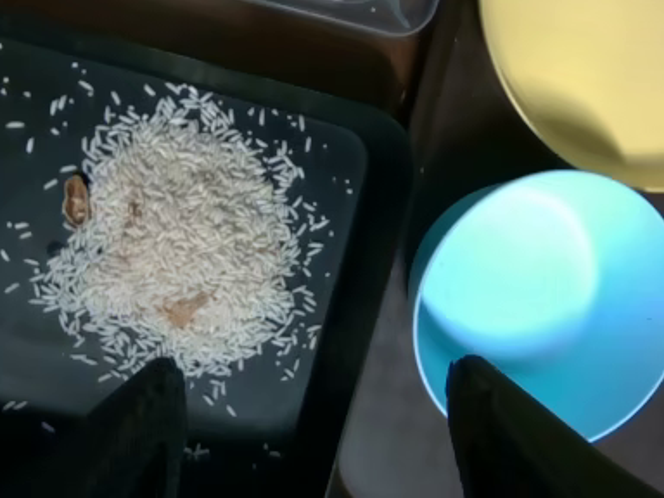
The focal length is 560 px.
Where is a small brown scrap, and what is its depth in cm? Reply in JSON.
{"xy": [75, 210], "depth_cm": 24.0}
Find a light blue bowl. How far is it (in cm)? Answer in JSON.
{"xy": [552, 284], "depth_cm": 27.3}
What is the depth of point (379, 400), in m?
0.27
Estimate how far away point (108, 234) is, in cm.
24.2
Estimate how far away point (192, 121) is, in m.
0.24
